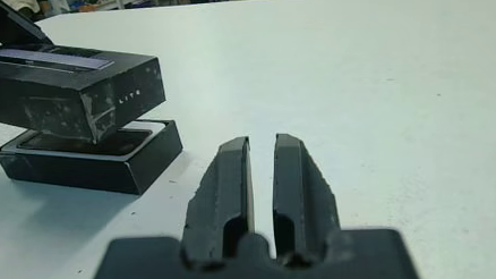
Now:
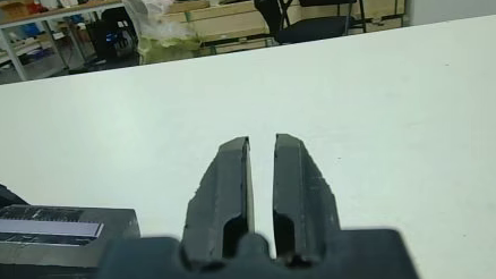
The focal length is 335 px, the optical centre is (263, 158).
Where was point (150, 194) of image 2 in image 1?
[203, 106]
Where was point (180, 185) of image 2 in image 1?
[236, 101]
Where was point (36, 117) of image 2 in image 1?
[119, 37]
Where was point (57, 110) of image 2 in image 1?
[138, 32]
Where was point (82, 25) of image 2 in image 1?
out of view
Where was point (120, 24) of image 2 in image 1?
out of view
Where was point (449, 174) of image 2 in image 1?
out of view
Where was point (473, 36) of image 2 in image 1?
out of view
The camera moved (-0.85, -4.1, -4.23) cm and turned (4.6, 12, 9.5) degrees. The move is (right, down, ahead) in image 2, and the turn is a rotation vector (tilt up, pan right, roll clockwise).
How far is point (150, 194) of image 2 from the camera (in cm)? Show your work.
In image 1: (203, 106)
Lens distortion: small
Corrected for the turn = (203, 106) rotated by (-4.6, -12, -9.5) degrees = (122, 148)
Parallax in y = 148 - 194 = -46 px
Pixels from centre = 148 - 158 = -10 px
Depth = (focal length * move down - pixels from centre * move ahead) / parallax = (335 * (-4.1) - (-10) * (-4.23)) / (-46) = (-1373.5 - 42.3) / (-46) = -1415.8 / (-46) = 30.8 cm
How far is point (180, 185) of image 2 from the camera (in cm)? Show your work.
In image 1: (236, 101)
Lens distortion: small
Corrected for the turn = (236, 101) rotated by (-4.6, -12, -9.5) degrees = (157, 138)
Parallax in y = 138 - 185 = -47 px
Pixels from centre = 138 - 158 = -20 px
Depth = (focal length * move down - pixels from centre * move ahead) / parallax = (335 * (-4.1) - (-20) * (-4.23)) / (-47) = (-1373.5 - 84.6) / (-47) = -1458.1 / (-47) = 31.0 cm
